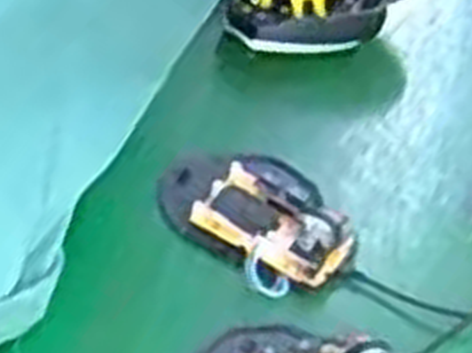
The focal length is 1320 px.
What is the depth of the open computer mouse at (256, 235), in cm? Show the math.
Edges: (180, 162), (338, 278)
Physical size ≈ 10.5 cm
Apparent size = sqrt((338 - 180)^2 + (278 - 162)^2) = 196 px
Distance = focal length * physical size / apparent size = 1320 * 10.5 / 196 = 70.7 cm
